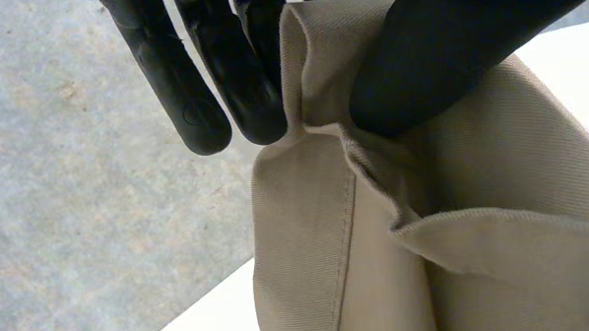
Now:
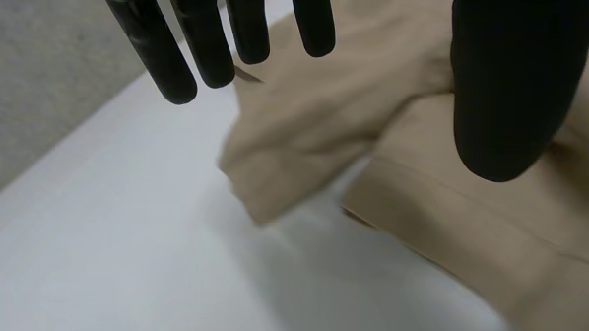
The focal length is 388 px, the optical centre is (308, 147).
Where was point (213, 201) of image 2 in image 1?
out of view
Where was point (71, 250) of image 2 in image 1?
out of view
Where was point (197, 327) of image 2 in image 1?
out of view
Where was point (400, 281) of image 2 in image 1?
out of view
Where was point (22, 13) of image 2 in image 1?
[165, 209]
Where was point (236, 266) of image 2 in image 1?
out of view
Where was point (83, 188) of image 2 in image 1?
out of view
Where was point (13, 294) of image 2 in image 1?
out of view
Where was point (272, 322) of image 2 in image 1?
out of view
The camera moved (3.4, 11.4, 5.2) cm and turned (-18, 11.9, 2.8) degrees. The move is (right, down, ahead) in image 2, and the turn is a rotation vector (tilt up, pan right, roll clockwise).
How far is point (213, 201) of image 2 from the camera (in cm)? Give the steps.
Match in image 1: out of view, so can't triangulate
Depth ≈ 29.8 cm
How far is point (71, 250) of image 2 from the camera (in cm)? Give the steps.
Match in image 1: out of view, so can't triangulate
Depth ≈ 35.7 cm
